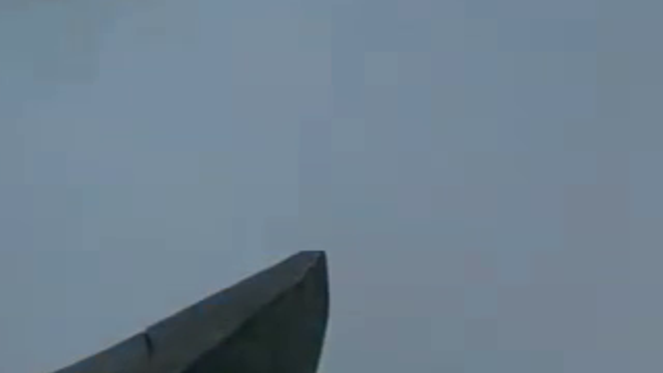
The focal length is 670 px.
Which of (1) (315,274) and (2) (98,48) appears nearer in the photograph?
(1) (315,274)

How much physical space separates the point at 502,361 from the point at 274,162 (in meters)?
0.119

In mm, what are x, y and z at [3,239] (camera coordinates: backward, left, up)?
(-263, 112, -18)

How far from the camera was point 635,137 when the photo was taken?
28.2cm

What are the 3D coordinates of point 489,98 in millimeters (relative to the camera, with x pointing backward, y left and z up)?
(-284, -69, 38)

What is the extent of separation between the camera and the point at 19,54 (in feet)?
0.919

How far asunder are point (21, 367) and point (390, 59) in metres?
0.175

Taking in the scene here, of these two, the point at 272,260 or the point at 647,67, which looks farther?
the point at 647,67

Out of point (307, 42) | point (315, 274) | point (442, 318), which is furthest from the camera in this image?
point (307, 42)

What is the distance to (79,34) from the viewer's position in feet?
0.929

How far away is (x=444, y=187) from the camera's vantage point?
27.3 centimetres

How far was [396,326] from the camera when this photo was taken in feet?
0.851

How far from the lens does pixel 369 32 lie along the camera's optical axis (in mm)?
289

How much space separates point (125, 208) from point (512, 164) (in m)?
0.151

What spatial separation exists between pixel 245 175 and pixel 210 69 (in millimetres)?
46

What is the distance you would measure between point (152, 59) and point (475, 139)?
133mm

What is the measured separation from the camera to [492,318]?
10.29 inches

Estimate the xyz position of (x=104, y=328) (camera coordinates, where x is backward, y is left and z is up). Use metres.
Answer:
(-0.257, 0.077, -0.049)

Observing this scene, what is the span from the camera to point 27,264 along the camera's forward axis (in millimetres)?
262

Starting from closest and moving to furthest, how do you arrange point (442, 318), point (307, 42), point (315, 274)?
point (315, 274) → point (442, 318) → point (307, 42)

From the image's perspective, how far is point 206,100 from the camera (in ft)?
0.914

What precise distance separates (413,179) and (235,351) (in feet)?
0.642

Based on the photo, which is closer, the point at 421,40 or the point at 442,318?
the point at 442,318
